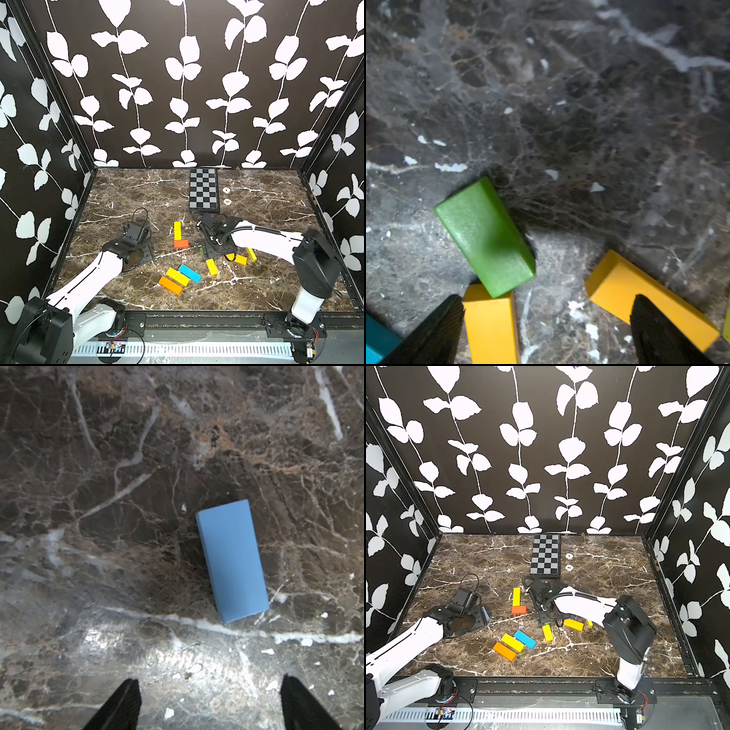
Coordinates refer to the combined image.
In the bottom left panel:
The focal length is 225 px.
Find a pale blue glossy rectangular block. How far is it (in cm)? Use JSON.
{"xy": [232, 560], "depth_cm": 12.4}
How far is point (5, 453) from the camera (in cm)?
11.6
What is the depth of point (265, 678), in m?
0.149
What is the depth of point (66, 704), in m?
0.131
